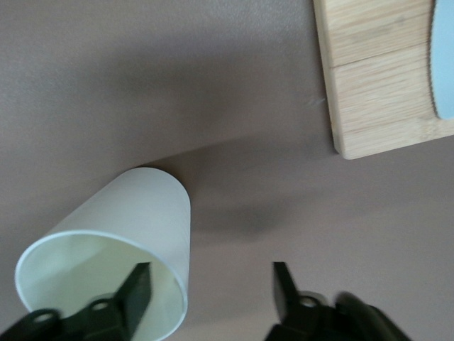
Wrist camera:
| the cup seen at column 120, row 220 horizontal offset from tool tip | Left: 3.6 cm. |
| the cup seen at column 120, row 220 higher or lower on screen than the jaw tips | Higher. |
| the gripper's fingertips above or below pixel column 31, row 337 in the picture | Above. |
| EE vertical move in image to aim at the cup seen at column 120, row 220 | Up. |
